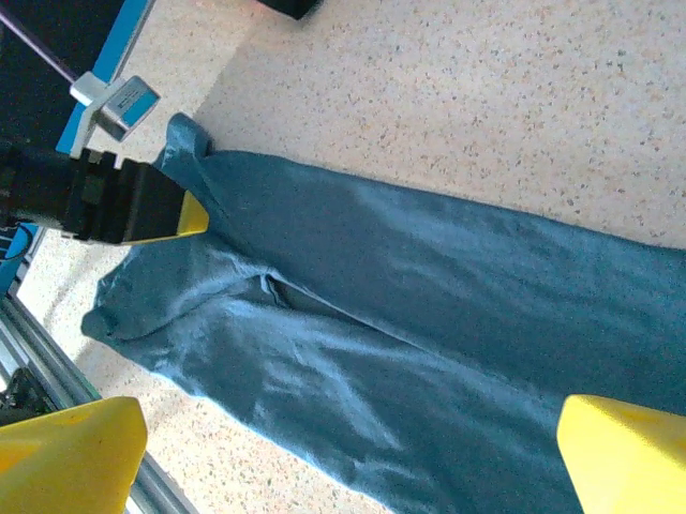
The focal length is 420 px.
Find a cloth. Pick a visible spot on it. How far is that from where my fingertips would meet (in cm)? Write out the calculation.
Where the fingertips would meet: at (350, 417), depth ≈ 9.3 cm
Cloth: at (403, 334), depth ≈ 29.9 cm
Forward = object depth − fingertip depth = 29.9 − 9.3 = 20.6 cm
Right of the fingertips ≈ 4.1 cm
Down from the fingertips ≈ 1.8 cm
Straight-line distance = √(forward² + right² + down²) = √(20.6² + 4.1² + 1.8²) = 21.1 cm
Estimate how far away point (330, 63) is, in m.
0.40
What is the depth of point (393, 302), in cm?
30.9
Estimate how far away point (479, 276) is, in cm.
28.4
